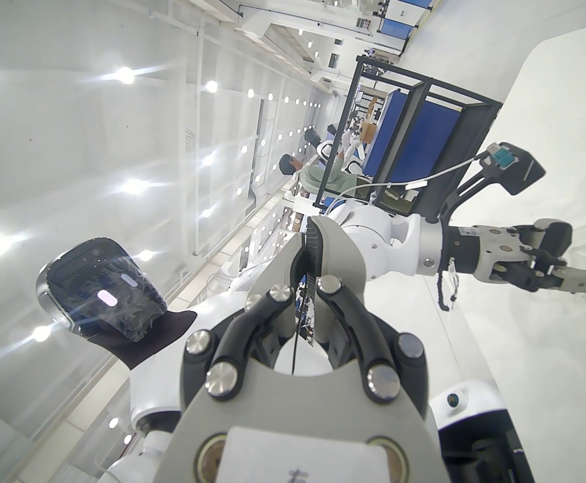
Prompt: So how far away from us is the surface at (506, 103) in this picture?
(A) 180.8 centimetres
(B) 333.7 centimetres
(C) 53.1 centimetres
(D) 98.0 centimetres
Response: (C) 53.1 centimetres

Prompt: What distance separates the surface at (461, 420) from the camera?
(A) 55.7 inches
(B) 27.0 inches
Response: (B) 27.0 inches

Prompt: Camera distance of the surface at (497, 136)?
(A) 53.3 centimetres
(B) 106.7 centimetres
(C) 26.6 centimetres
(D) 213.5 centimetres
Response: (A) 53.3 centimetres

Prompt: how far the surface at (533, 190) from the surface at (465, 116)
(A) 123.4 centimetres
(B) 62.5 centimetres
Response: (A) 123.4 centimetres

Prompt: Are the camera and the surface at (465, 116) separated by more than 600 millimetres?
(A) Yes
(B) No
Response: (A) Yes

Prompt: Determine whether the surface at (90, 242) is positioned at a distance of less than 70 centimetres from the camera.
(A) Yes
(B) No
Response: (A) Yes

